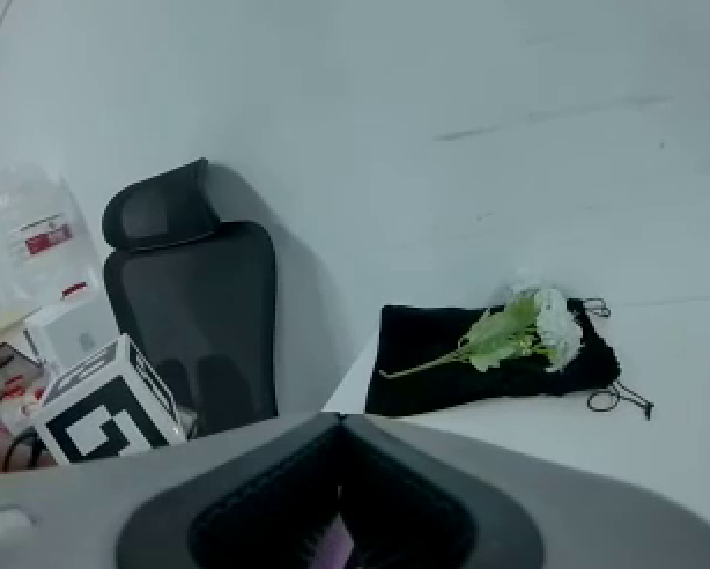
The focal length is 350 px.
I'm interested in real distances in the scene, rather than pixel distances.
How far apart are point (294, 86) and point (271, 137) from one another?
108 mm

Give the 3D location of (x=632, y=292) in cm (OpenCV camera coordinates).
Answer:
(44.6, 2.2, 48.4)

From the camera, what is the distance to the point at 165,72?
0.645 meters

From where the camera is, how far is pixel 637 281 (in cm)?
47.3

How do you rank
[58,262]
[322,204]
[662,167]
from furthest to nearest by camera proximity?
[58,262] → [322,204] → [662,167]

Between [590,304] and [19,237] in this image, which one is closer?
[590,304]

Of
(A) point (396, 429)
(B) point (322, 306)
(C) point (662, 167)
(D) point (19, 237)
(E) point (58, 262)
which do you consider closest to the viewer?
(A) point (396, 429)

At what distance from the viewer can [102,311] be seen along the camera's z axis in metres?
1.133

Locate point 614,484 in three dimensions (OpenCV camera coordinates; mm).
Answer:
(57, 46, 63)

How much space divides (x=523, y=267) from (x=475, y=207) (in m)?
0.128

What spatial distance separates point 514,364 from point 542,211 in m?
0.236

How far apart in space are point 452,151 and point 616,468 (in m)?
0.460

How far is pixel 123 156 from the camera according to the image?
814 millimetres

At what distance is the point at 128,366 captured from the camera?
177 millimetres

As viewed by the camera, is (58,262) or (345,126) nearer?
(345,126)

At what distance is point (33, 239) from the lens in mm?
938

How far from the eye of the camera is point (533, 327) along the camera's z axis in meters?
0.431

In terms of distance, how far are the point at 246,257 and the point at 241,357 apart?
0.719ft

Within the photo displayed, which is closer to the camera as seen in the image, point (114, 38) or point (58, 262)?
point (114, 38)

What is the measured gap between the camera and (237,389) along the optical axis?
0.740 metres

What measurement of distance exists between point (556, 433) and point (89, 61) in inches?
52.06

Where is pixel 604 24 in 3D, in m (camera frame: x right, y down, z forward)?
(0.345, -0.342, 0.340)

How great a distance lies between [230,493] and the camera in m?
0.065
